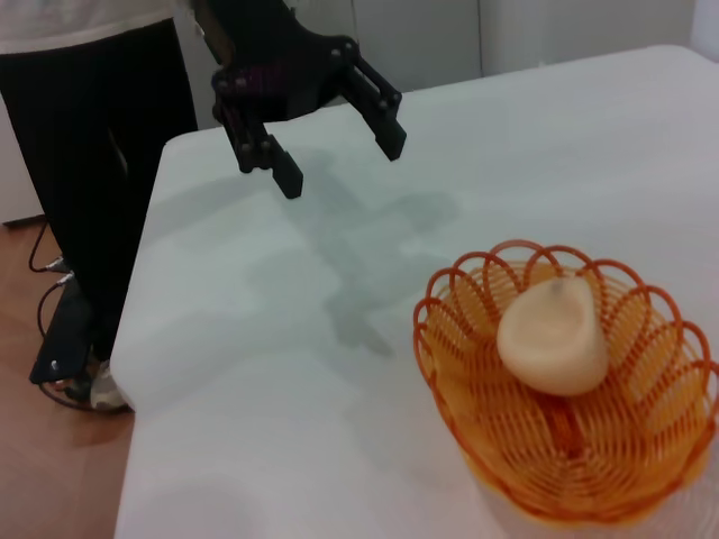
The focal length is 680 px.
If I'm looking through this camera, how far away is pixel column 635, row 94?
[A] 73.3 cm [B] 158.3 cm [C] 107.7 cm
[A]
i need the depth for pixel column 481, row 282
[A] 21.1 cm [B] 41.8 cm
[B]
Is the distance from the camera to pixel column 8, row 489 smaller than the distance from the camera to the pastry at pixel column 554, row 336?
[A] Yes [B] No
[B]
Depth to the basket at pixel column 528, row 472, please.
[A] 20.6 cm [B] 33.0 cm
[B]
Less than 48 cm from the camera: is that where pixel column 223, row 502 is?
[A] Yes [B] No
[A]
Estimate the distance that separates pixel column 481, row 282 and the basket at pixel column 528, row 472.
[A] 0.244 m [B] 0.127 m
[B]
